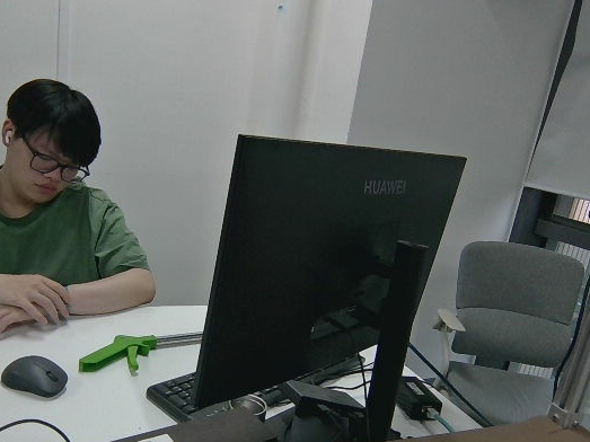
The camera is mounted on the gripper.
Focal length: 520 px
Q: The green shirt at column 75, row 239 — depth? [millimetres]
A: 1222 millimetres
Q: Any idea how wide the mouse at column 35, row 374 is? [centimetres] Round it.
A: 6 centimetres
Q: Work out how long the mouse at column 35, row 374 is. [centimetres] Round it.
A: 10 centimetres
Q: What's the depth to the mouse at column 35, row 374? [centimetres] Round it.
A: 83 centimetres
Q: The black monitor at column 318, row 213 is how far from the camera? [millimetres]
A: 619 millimetres
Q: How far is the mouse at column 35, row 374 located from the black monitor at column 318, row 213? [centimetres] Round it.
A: 53 centimetres
